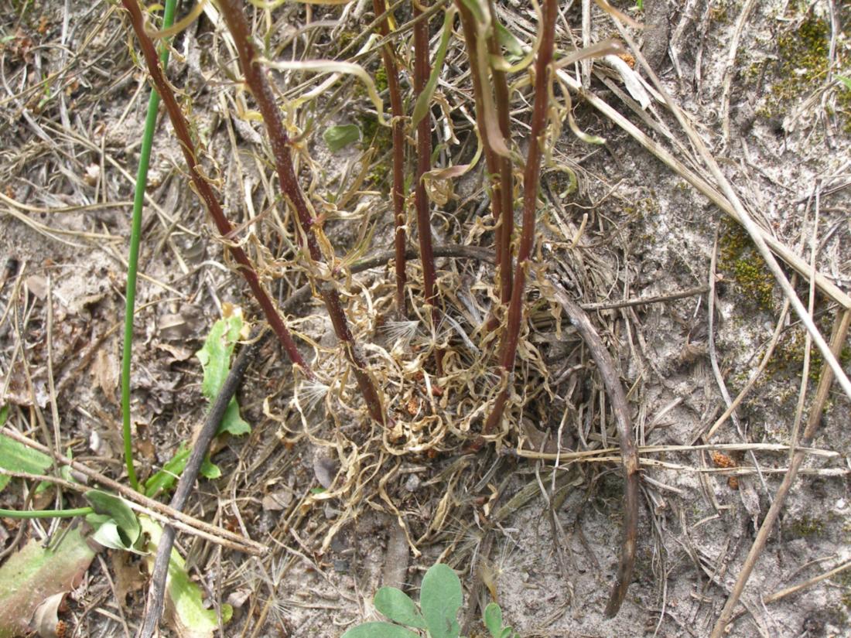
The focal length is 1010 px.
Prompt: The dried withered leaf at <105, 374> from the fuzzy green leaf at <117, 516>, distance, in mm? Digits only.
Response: 64

